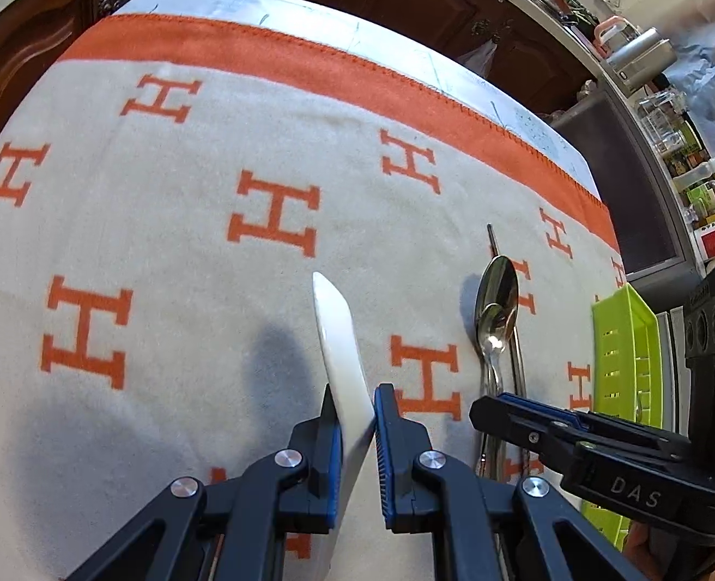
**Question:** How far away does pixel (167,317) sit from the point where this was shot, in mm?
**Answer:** 131 mm

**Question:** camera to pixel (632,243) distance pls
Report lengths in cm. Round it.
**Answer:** 60 cm

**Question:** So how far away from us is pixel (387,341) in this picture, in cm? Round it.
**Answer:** 17 cm

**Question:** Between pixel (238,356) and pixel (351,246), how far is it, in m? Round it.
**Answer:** 0.08 m

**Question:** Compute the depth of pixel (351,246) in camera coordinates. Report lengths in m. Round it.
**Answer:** 0.18 m

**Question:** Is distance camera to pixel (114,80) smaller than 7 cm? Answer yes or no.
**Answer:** no

